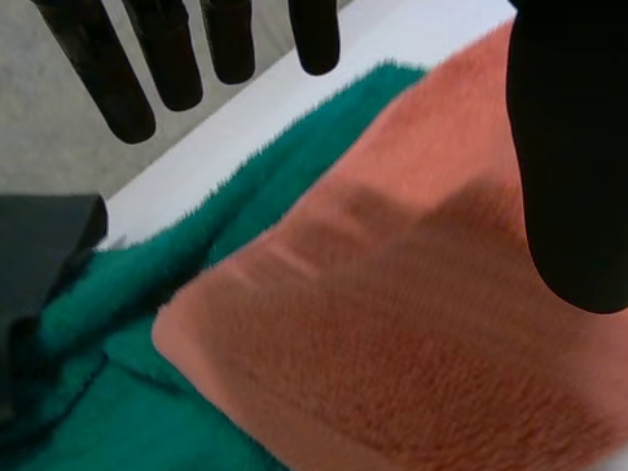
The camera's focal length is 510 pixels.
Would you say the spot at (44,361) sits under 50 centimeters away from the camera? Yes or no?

Yes.

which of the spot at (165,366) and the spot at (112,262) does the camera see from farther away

The spot at (112,262).

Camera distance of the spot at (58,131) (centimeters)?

Around 57 centimeters.

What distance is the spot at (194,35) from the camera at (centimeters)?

Around 60 centimeters.

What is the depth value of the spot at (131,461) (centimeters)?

Around 21 centimeters.

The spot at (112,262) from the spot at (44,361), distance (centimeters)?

Around 8 centimeters.

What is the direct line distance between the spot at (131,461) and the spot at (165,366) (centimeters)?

Around 4 centimeters.

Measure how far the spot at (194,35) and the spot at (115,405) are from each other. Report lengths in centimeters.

Around 48 centimeters.

